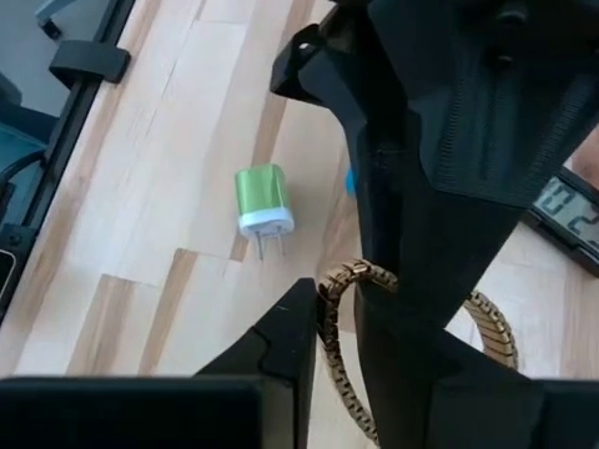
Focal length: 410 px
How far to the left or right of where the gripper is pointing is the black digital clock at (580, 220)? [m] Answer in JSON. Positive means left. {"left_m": -0.139}
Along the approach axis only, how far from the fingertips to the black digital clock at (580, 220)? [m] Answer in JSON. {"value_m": 0.105}
